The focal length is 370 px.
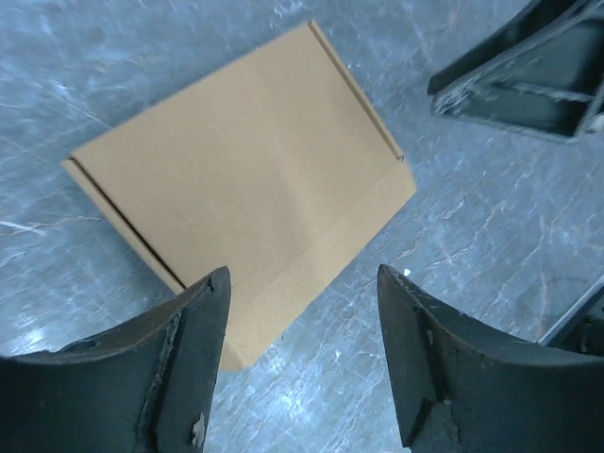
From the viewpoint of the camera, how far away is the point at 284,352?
273mm

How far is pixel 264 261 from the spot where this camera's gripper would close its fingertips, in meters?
0.10

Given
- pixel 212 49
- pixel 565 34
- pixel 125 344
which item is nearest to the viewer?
pixel 125 344

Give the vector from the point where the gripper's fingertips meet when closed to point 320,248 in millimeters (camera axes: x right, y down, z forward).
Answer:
(11, -4, 112)

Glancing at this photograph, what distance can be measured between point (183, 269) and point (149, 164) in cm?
6.5

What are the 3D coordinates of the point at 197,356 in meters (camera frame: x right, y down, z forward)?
(-0.031, 0.036, 0.104)

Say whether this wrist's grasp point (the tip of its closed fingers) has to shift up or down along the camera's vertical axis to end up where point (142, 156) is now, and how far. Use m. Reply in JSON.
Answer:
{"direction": "up", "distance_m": 0.061}

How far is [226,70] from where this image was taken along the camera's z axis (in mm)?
244

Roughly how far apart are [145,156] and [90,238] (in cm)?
6.3

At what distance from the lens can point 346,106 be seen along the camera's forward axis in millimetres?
286

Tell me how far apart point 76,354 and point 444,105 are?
0.716 feet

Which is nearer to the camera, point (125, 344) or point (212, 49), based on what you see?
point (125, 344)

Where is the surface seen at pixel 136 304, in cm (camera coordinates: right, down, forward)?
(-10.8, 4.9, 23.2)

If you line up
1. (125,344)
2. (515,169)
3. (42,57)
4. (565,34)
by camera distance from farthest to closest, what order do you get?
(515,169) → (42,57) → (565,34) → (125,344)

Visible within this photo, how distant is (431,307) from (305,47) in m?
0.24

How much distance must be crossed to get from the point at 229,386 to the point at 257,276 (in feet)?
0.27

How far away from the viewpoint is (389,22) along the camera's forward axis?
1.187 feet

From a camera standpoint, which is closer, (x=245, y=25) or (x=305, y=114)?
(x=305, y=114)

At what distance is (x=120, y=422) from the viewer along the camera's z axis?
0.06 meters

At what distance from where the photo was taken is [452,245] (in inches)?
14.37

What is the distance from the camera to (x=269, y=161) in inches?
9.87

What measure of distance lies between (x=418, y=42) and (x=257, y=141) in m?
0.24

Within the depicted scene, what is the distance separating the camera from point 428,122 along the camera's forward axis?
1.216 feet

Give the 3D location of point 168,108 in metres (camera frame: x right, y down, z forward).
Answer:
(-0.085, -0.073, 0.224)

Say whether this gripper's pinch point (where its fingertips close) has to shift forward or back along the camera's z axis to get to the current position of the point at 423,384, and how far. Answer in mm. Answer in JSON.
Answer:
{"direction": "back", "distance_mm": 59}

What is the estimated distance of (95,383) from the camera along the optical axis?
0.177ft

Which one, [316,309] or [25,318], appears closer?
[25,318]
